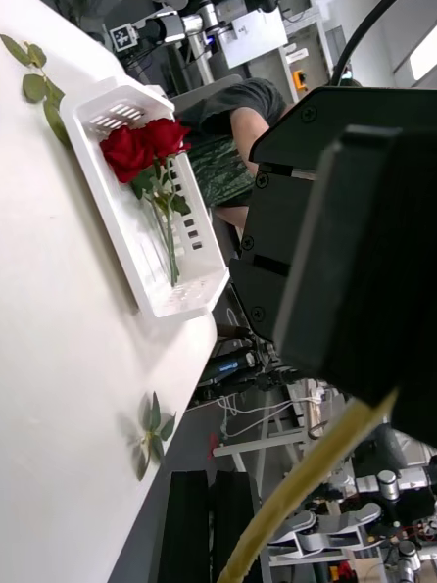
Checking: how far is the spot at pixel (5, 73) from my camera right now? No need to be exact. -> 47 cm
Distance of the spot at pixel (117, 288) from the lens? No need to be exact. -> 59 cm
What's the z-distance of the spot at pixel (29, 73) from the camera? No need to be exact. -> 52 cm
Which is nearer to the camera, would you say: the spot at pixel (224, 411) or the spot at pixel (213, 244)? -> the spot at pixel (213, 244)
Who's farther from the camera here, the spot at pixel (327, 33) or the spot at pixel (141, 124)? -> the spot at pixel (327, 33)
Judging from the image, how far is the spot at pixel (224, 411) from the spot at pixel (117, 288)? No need to be exact. -> 272 cm
